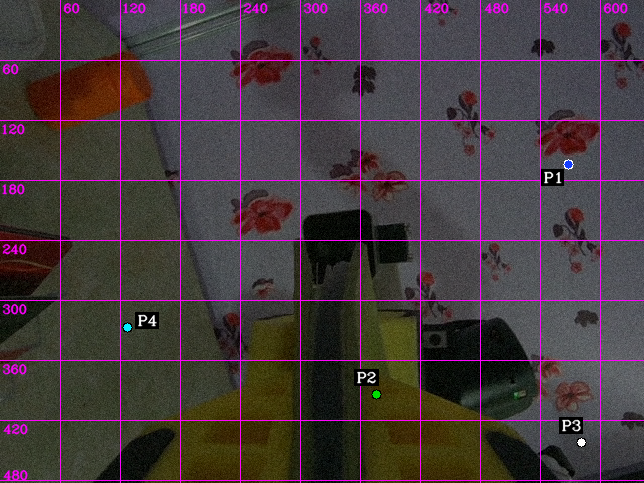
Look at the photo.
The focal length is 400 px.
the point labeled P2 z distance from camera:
3.0 inches
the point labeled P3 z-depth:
29.0 inches
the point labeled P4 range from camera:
17.9 inches
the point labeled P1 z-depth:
28.5 inches
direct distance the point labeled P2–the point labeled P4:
17.8 inches
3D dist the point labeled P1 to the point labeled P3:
20.5 inches
